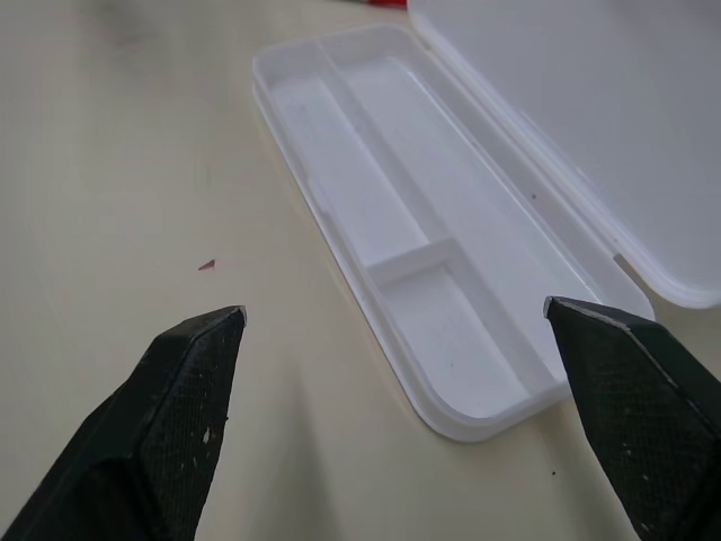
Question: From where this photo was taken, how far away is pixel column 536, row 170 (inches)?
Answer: 7.5 inches

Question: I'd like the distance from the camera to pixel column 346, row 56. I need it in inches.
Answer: 9.7 inches

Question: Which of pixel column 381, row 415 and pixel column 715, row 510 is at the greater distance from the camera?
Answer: pixel column 381, row 415

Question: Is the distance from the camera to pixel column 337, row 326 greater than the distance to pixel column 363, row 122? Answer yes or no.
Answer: no

